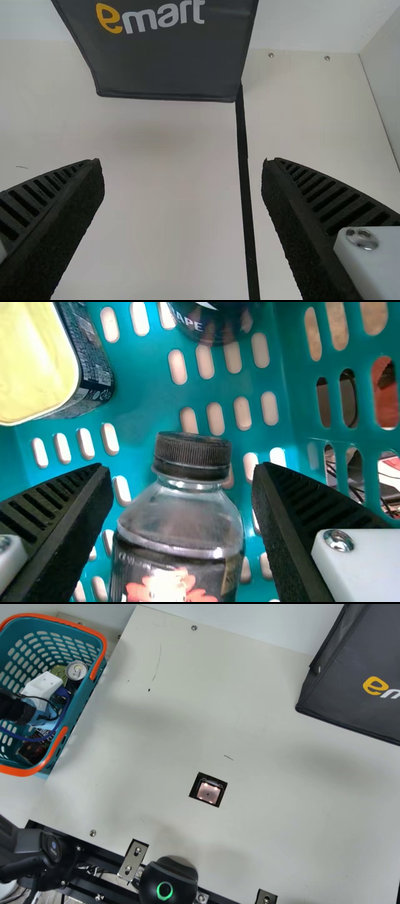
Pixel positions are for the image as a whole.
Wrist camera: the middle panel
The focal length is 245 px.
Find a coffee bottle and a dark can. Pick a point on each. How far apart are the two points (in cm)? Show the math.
Coffee bottle: pixel (178, 539), depth ≈ 10.5 cm
Dark can: pixel (209, 321), depth ≈ 11.0 cm
Gap in the image plane ≈ 9.8 cm
Depth gap = 11.0 - 10.5 = 0.5 cm
Total distance = √(gap in the image plane² + depth gap²) = √(9.8² + 0.5²) = 9.8 cm
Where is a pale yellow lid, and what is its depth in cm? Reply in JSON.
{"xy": [31, 358], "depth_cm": 11.3}
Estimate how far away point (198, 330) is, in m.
0.126
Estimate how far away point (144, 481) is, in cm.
17.2
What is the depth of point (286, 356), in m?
0.150
